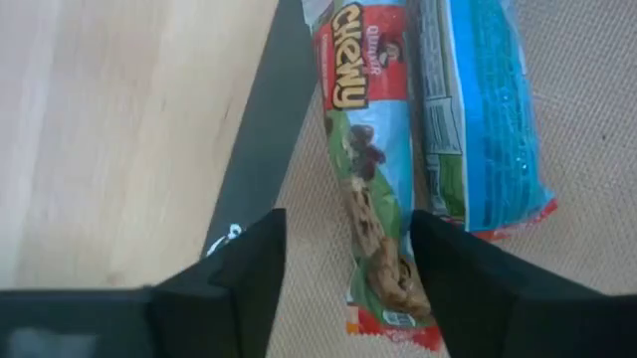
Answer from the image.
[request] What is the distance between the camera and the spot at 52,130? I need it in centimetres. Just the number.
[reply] 14.5
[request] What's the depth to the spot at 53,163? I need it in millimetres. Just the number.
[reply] 147
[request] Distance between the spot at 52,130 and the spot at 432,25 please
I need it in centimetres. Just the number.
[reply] 16.6
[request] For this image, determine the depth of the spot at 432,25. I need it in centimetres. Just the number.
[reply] 9.8
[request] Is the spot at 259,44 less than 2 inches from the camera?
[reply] no
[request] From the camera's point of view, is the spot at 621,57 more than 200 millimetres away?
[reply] no
